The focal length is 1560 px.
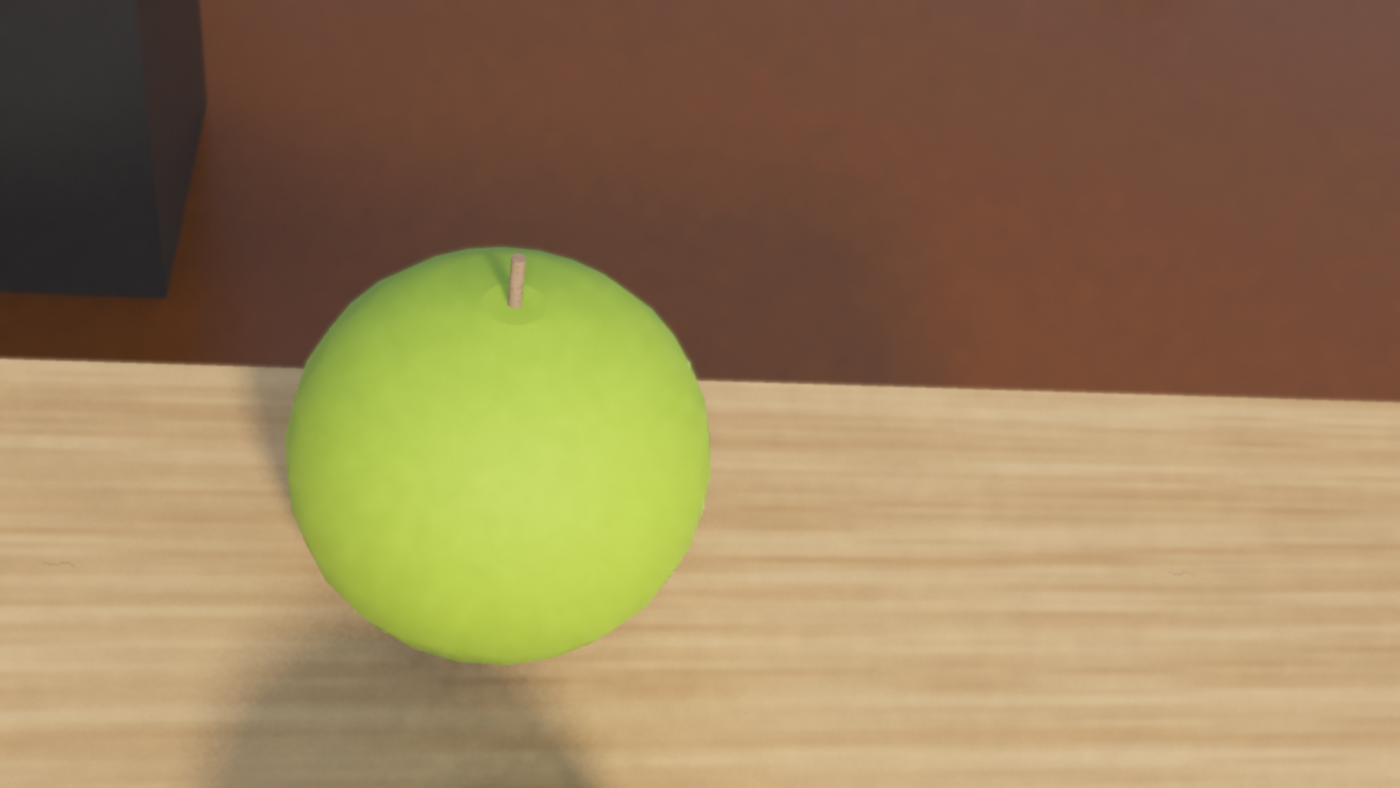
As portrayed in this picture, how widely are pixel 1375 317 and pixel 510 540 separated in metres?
1.73

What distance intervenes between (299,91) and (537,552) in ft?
5.42

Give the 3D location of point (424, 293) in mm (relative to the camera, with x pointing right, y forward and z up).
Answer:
(-49, 276, 18)

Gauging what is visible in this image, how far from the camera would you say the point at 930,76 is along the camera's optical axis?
2.05m

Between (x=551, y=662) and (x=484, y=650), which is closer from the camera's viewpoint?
(x=484, y=650)

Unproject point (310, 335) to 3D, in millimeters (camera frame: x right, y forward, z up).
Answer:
(-375, 1502, 56)

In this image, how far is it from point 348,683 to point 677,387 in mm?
86

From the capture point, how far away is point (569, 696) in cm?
30.4

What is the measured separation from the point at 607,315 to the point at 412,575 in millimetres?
57

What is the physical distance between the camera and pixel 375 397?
0.869 ft

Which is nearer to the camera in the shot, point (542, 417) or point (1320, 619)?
point (542, 417)

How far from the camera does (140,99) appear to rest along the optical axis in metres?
1.36

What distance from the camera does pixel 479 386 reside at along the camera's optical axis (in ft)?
0.86

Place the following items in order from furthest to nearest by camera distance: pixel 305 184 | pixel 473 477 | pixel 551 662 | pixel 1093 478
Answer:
1. pixel 305 184
2. pixel 1093 478
3. pixel 551 662
4. pixel 473 477

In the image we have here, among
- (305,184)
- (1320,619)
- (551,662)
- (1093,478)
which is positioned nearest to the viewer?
(551,662)

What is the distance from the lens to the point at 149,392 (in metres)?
0.35

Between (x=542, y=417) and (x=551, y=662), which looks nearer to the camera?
(x=542, y=417)

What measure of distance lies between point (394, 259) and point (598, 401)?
1.38 m

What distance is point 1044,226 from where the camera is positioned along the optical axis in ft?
6.00

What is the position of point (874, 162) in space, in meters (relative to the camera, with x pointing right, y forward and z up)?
(0.210, 1.878, 0.278)

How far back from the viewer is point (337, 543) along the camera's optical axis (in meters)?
0.27

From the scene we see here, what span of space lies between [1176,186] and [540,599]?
5.923ft

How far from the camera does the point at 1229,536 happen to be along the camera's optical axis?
0.36 meters
